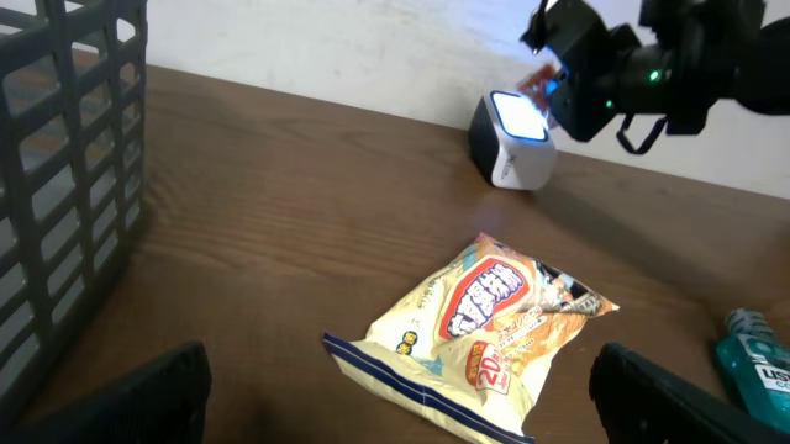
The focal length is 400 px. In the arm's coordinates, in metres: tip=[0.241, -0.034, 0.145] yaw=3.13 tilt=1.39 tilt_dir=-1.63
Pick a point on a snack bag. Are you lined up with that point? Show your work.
Snack bag: at (451, 357)
Spot straight below the gripper: below the image
Error right in the image: about 0.070 m
Error up in the image: about 0.098 m
Image right, in the arm's axes = (cos(yaw), sin(yaw)) = (cos(3.13), sin(3.13)) = (-1.000, 0.012)
Image up, in the arm's axes = (-sin(yaw), cos(yaw)) = (-0.012, -1.000)
Move = error right * image right + error up * image up = 0.070 * (-1.000, 0.012) + 0.098 * (-0.012, -1.000) = (-0.071, -0.097) m
Target = tip + move = (0.241, -0.034) + (-0.071, -0.097) = (0.170, -0.131) m
Distance to move = sqrt((-0.071)^2 + (-0.097)^2) = 0.120 m
Lined up (within 0.02 m)? 0.120 >= 0.02, so no
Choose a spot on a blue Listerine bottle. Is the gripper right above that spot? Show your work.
Blue Listerine bottle: at (753, 355)
Spot straight below the gripper: below the image
Error right in the image: about 0.345 m
Error up in the image: about 0.148 m
Image right, in the arm's axes = (cos(yaw), sin(yaw)) = (cos(3.13), sin(3.13)) = (-1.000, 0.012)
Image up, in the arm's axes = (-sin(yaw), cos(yaw)) = (-0.012, -1.000)
Move = error right * image right + error up * image up = 0.345 * (-1.000, 0.012) + 0.148 * (-0.012, -1.000) = (-0.347, -0.144) m
Target = tip + move = (0.241, -0.034) + (-0.347, -0.144) = (-0.106, -0.178) m
Distance to move = sqrt((-0.347)^2 + (-0.144)^2) = 0.376 m
Lined up (within 0.02 m)? 0.376 >= 0.02, so no
